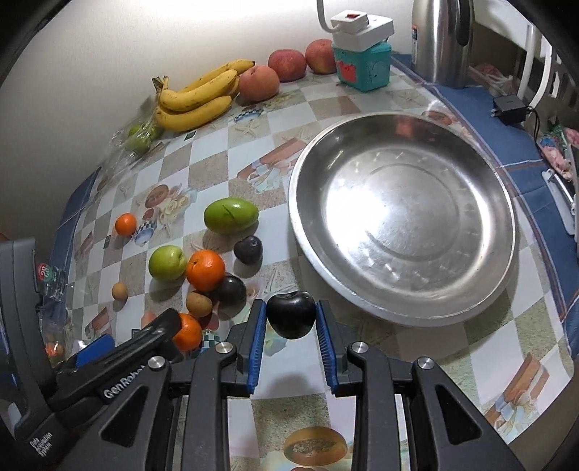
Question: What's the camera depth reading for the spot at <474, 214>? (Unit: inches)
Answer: 6.6 inches.

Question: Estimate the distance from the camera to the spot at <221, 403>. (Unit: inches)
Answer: 2.0 inches.

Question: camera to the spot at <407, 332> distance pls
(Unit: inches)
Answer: 6.0 inches.

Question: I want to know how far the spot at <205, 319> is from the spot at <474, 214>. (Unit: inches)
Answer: 11.6 inches.

